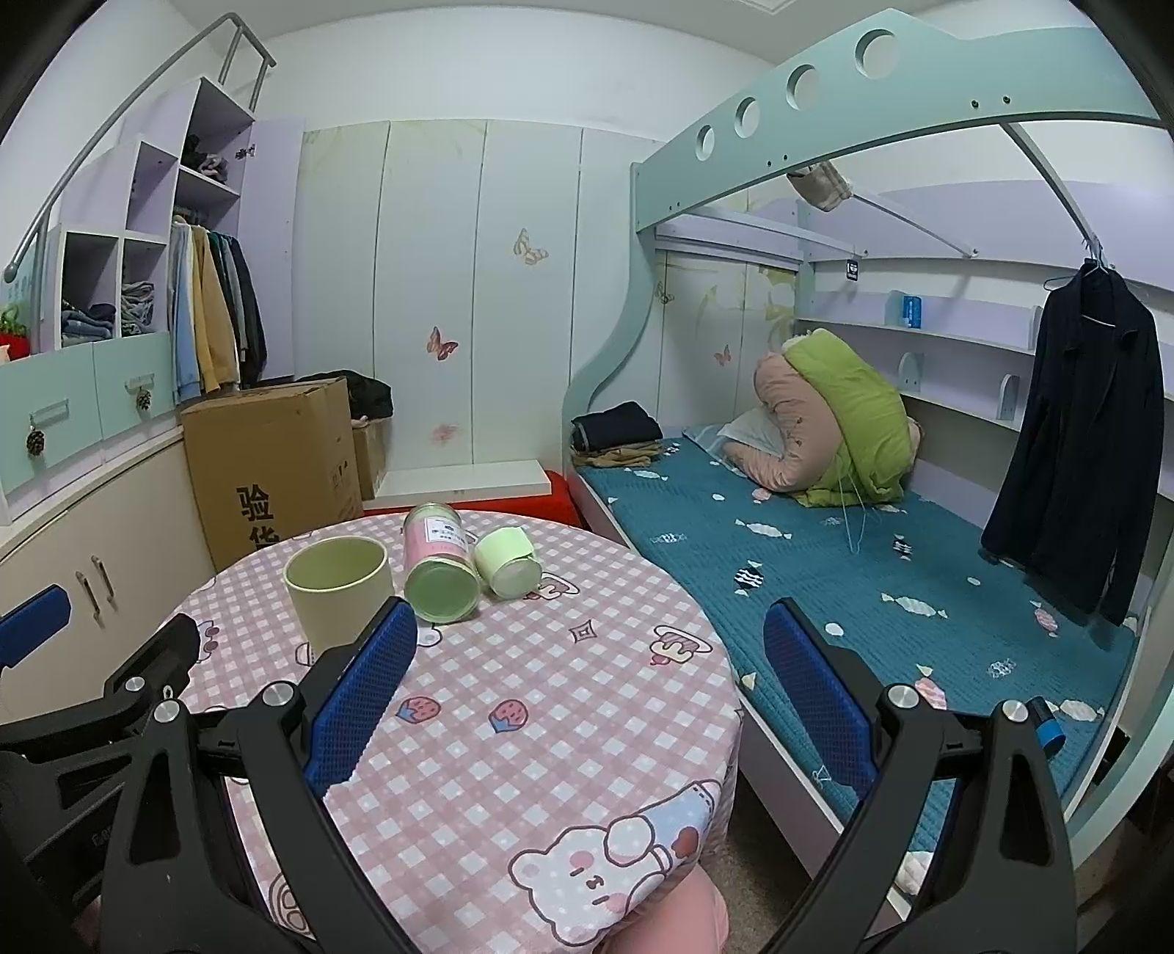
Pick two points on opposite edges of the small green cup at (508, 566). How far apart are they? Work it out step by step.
Physical span: about 6.6 cm
Edge pixels: (491, 532), (523, 594)
Span in the image = sqrt((523 - 491)^2 + (594 - 532)^2) = 70 px
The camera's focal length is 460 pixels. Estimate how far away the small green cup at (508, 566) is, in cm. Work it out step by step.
Depth = focal length * physical span / span in the image = 460 * 6.6 / 70 = 43.4 cm
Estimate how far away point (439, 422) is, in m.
1.741
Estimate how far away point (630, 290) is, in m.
1.745
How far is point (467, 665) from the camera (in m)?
0.330
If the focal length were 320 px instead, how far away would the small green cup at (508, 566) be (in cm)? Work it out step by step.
Depth = focal length * physical span / span in the image = 320 * 6.6 / 70 = 30.2 cm
